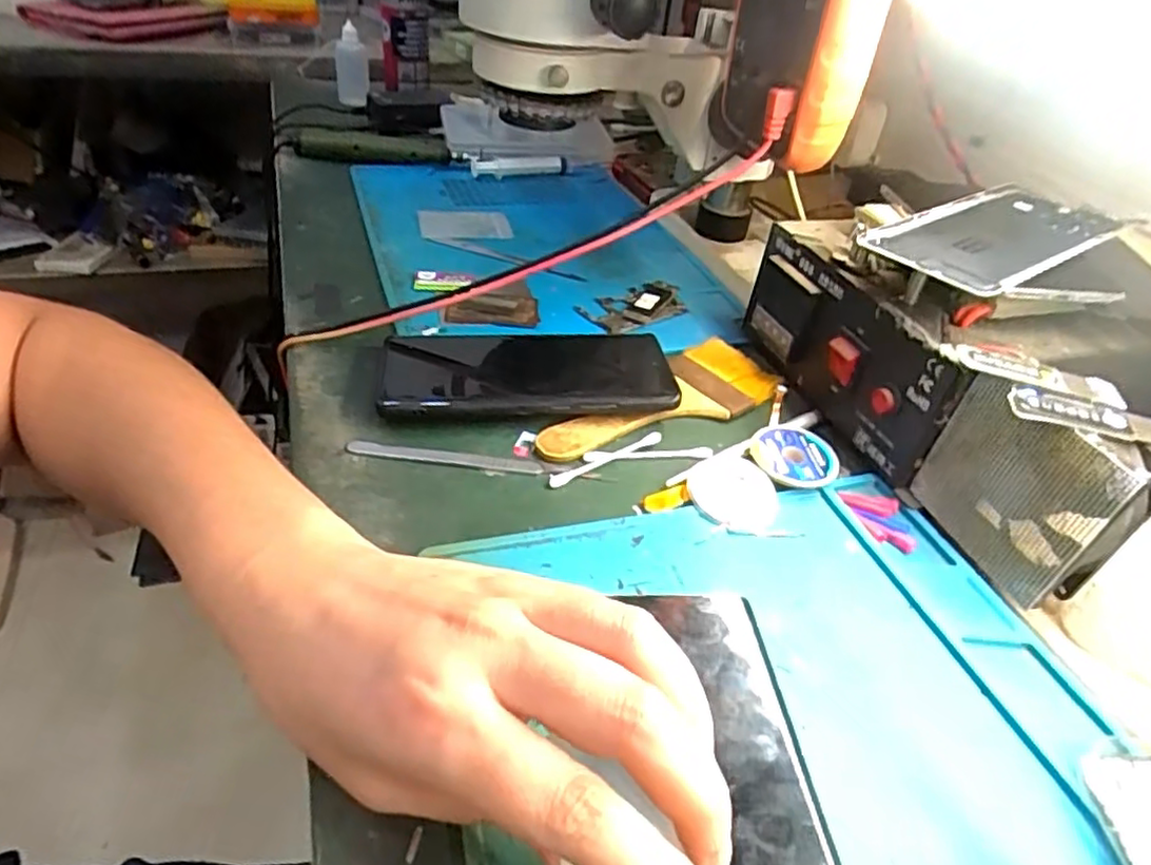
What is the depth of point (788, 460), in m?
0.37
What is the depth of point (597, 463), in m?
0.36
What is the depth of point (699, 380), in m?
0.40
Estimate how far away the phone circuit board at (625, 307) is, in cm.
49.9
